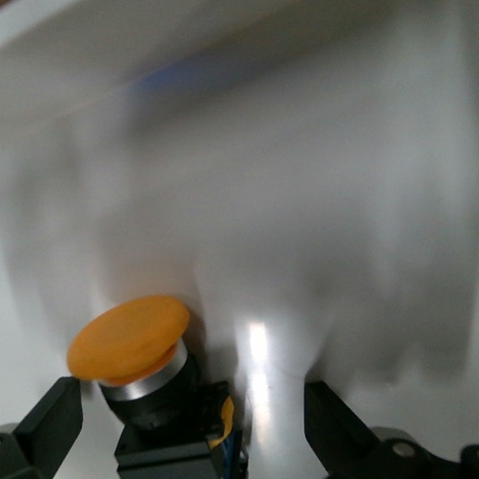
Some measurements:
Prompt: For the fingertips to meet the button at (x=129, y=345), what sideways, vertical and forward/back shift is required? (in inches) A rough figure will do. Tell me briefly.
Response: Shift 1 inch left, 1 inch up and 2 inches back.

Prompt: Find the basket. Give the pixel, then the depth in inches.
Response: No basket in view, so I can't say.

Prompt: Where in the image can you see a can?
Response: I can't spot any can.

